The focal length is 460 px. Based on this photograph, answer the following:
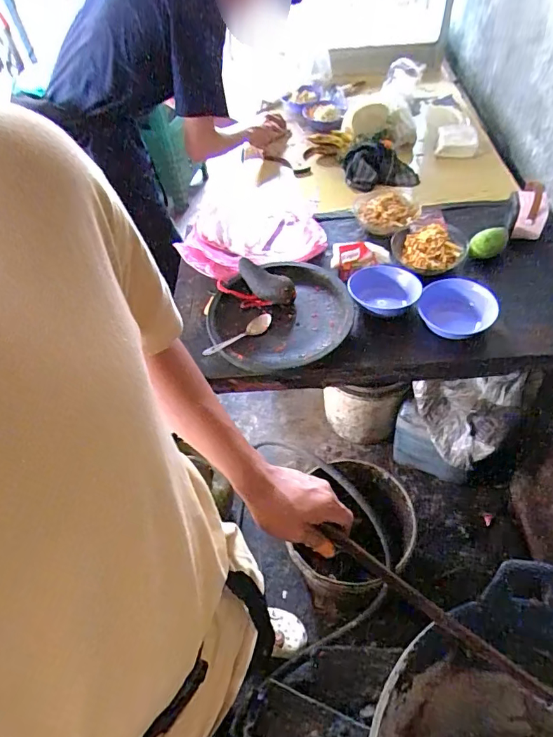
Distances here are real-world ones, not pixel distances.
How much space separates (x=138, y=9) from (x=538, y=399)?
4.098ft

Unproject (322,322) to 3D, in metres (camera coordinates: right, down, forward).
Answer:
(0.094, -0.094, 0.945)

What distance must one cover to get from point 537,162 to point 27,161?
1454 mm

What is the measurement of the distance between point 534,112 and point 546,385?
0.72 metres

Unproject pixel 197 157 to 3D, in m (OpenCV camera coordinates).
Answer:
(-0.206, -0.553, 1.213)

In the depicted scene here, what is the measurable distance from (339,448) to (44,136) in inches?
61.77

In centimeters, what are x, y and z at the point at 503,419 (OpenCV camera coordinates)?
(56.3, 12.7, 115.0)

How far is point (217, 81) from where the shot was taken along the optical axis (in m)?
1.12

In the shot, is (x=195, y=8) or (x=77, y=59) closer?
(x=195, y=8)

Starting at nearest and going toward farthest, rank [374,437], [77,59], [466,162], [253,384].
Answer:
[253,384] < [77,59] < [466,162] < [374,437]

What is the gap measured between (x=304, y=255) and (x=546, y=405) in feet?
2.19

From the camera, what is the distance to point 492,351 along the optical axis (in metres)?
0.91

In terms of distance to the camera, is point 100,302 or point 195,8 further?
point 195,8

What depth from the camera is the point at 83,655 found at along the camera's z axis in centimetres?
23.7

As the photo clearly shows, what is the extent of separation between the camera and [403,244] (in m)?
1.09

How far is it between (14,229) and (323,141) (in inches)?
56.29

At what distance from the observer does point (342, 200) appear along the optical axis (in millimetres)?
1421

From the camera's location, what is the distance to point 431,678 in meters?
0.62

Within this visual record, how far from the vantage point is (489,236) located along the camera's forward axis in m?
1.05

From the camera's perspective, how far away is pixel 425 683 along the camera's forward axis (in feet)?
2.03

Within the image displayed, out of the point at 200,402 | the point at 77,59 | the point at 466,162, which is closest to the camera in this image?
the point at 200,402

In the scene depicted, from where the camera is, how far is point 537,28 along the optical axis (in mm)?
1227

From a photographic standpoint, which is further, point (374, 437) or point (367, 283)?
point (374, 437)
